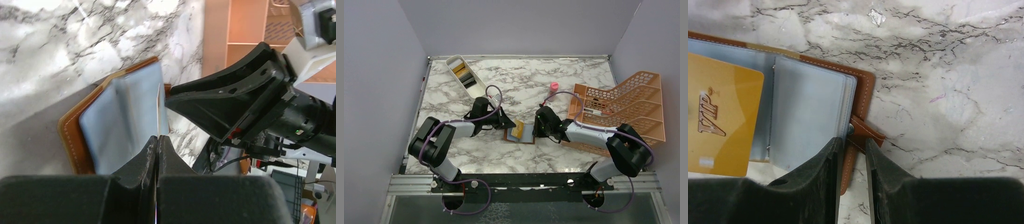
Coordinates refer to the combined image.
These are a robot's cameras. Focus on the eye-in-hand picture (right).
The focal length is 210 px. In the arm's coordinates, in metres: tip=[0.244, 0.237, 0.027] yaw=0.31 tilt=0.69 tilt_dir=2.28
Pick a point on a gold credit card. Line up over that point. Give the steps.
Gold credit card: pixel (707, 119)
Spot straight below the gripper: (856, 139)
Gap right in the picture ≈ -0.079 m
Gap up in the picture ≈ 0.022 m
Picture right, in the arm's axes = (cos(yaw), sin(yaw)) = (cos(0.31), sin(0.31)) = (0.952, 0.305)
Picture up, in the arm's axes = (-sin(yaw), cos(yaw)) = (-0.305, 0.952)
Move = gap right * picture right + gap up * picture up = -0.079 * (0.952, 0.305) + 0.022 * (-0.305, 0.952) = (-0.082, -0.003) m
Target = tip + move = (0.244, 0.237) + (-0.082, -0.003) = (0.162, 0.234) m
Distance to move = sqrt((-0.082)^2 + (-0.003)^2) = 0.082 m
Lined up before the move (within 0.02 m)? 0.082 >= 0.02, so no
